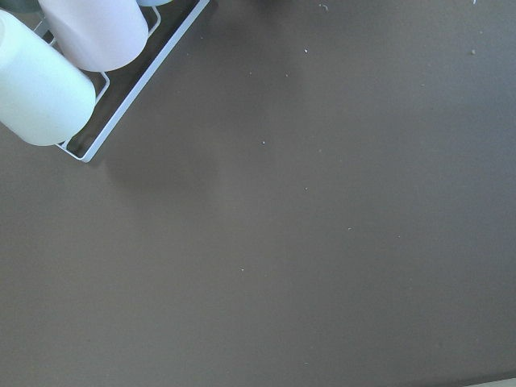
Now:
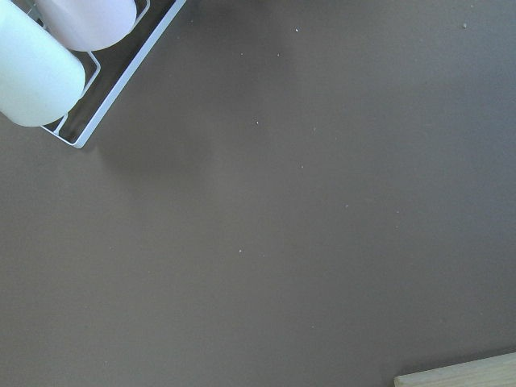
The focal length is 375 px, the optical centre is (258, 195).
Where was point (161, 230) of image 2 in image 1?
[165, 247]
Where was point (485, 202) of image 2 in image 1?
[487, 229]
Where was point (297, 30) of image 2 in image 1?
[306, 50]
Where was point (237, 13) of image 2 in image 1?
[247, 32]
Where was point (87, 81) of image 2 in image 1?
[96, 99]
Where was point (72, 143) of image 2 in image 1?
[80, 158]
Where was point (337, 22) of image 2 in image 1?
[346, 44]
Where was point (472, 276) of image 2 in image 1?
[471, 303]
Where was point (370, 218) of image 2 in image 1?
[372, 241]
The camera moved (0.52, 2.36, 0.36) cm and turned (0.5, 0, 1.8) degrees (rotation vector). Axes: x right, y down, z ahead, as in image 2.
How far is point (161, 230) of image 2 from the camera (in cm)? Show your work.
Match in image 1: (165, 247)
Lens distortion: small
With the camera's turn undone = (165, 247) rotated by (-0.5, 0, -1.8) degrees = (167, 253)
Parallax in y = 253 - 230 = 23 px
Pixels from centre = 253 - 195 = 58 px
Depth = (focal length * move down - pixels from centre * move ahead) / parallax = (375 * 2.36 - 58 * 0.36) / 23 = (885 - 20.88) / 23 = 864.12 / 23 = 37.6 cm
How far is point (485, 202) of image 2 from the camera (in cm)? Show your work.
Match in image 1: (487, 229)
Lens distortion: small
With the camera's turn undone = (487, 229) rotated by (-0.5, 0, -1.8) degrees = (488, 225)
Parallax in y = 225 - 202 = 23 px
Pixels from centre = 225 - 195 = 30 px
Depth = (focal length * move down - pixels from centre * move ahead) / parallax = (375 * 2.36 - 30 * 0.36) / 23 = (885 - 10.8) / 23 = 874.2 / 23 = 38.0 cm
